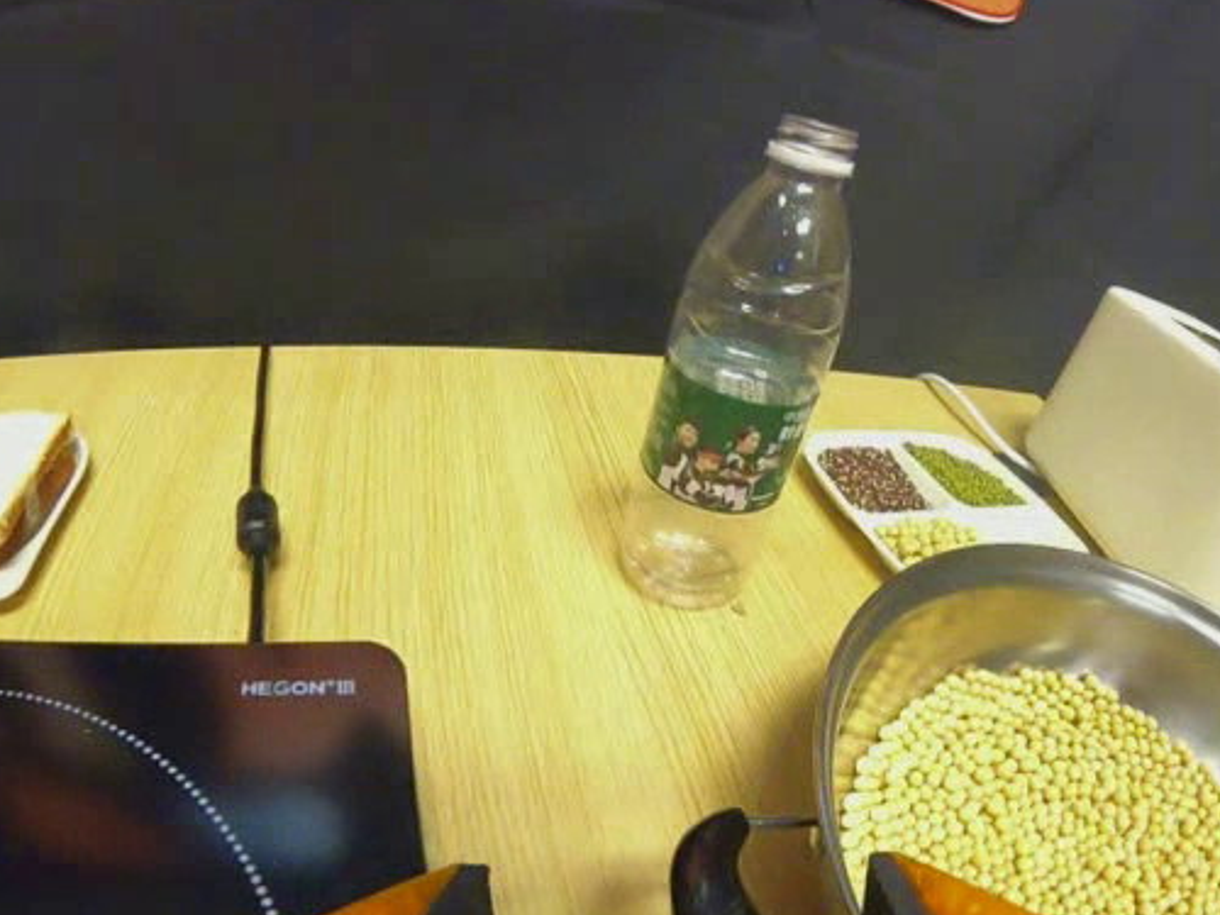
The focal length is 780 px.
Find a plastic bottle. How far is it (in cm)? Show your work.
Pixel: (742, 386)
Endpoints: (669, 341), (822, 385)
Size in the image = sqrt((822 - 669)**2 + (385 - 341)**2) = 159 px
Actual size ~ 6.1 cm
Depth = focal length * actual size / size in the image = 780 * 6.1 / 159 = 29.9 cm
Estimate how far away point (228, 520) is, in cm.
32.5
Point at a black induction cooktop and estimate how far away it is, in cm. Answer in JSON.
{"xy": [30, 801], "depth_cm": 15.2}
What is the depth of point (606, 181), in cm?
49.1
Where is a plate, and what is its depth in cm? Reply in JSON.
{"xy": [57, 508], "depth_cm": 28.6}
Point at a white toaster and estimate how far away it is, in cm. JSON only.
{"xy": [1201, 447], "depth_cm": 36.8}
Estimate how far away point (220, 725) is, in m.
0.196
